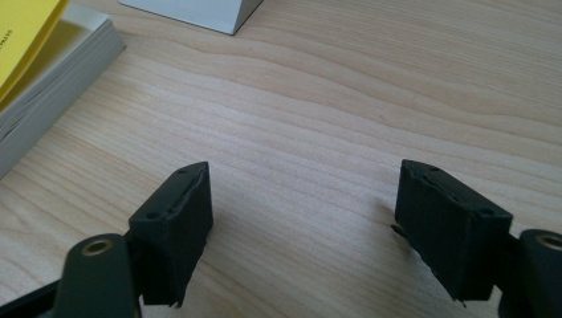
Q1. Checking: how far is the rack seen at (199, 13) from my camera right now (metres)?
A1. About 0.159 metres.

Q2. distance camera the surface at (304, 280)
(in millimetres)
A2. 94 millimetres from the camera.

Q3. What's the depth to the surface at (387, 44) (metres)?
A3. That's 0.153 metres.

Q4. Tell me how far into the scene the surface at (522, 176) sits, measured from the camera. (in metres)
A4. Its depth is about 0.114 metres.

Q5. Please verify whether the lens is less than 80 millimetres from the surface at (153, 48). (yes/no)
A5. No.

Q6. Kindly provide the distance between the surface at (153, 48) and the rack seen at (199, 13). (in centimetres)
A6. Looks like 3.2 centimetres.

